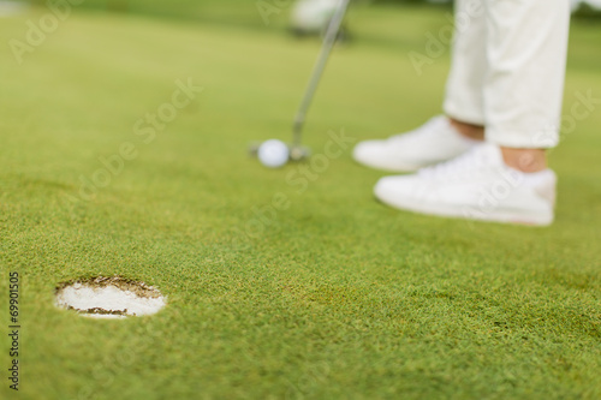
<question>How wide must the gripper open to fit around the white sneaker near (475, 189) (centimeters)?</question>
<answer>10.1cm.</answer>
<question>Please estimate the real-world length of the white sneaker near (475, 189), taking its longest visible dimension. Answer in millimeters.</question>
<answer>249mm.</answer>
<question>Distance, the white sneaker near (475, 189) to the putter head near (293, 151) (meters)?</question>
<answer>0.342m.</answer>
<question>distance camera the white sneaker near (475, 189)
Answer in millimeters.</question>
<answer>1167mm.</answer>
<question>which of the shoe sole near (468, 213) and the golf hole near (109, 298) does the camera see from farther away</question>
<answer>The shoe sole.</answer>
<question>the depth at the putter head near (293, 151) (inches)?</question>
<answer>54.5in.</answer>
